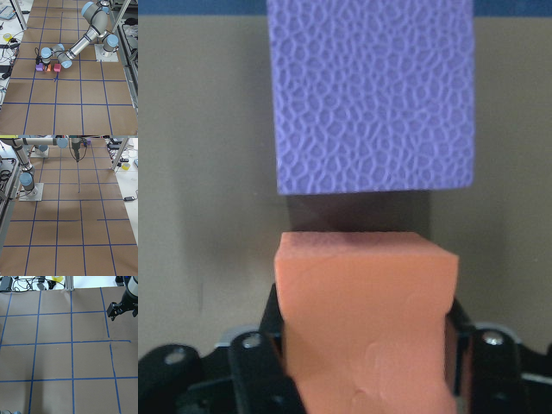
### How much distance lies between the spot at (231, 285) and the purple block at (374, 96), point to point?
It comes to 11.1 centimeters.

### Work out whether the spot at (274, 376) or the purple block at (374, 96) is the more distant one.
My answer is the purple block at (374, 96).

### Estimate depth: the orange block at (362, 319).
It's 12.8 centimeters away.

